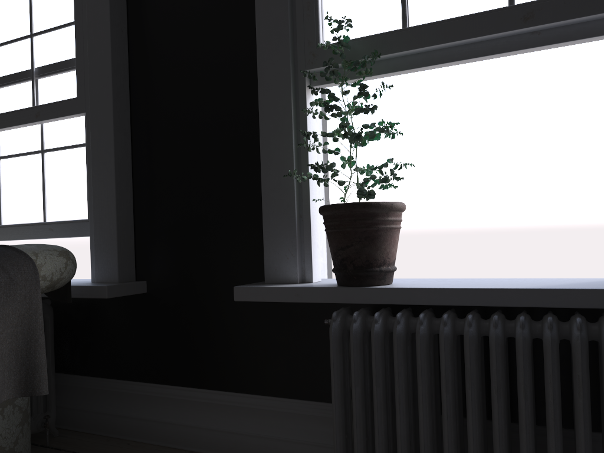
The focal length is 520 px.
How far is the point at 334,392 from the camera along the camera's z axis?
2.08 m

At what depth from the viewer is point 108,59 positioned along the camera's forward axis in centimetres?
292

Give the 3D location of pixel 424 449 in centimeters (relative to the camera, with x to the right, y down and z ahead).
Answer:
(45, 78, 193)

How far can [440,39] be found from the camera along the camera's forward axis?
216 centimetres

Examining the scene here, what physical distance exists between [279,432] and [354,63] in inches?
70.0

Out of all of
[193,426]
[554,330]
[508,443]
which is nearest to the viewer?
[554,330]

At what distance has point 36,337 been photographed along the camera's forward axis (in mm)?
1951

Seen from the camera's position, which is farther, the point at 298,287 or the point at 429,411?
the point at 298,287

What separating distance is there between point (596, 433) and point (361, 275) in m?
1.09

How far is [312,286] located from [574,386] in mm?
1039

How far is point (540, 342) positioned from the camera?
211cm

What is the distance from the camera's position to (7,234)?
342cm

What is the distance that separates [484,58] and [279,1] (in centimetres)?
98

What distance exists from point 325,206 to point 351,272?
0.29 metres

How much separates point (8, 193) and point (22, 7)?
3.87ft

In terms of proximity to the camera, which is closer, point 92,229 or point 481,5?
point 481,5

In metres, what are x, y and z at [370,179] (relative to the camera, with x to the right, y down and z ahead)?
(0.28, -0.24, 2.15)

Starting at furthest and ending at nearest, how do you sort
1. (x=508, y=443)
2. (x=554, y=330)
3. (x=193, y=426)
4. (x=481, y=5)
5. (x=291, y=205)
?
1. (x=193, y=426)
2. (x=291, y=205)
3. (x=481, y=5)
4. (x=508, y=443)
5. (x=554, y=330)

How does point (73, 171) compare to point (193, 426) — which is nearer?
point (193, 426)

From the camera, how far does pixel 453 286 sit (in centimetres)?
200

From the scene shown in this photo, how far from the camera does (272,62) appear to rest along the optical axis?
2469 mm

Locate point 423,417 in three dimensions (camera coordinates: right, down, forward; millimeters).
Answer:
(448, 666, 1925)

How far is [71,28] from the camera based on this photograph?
3120 mm
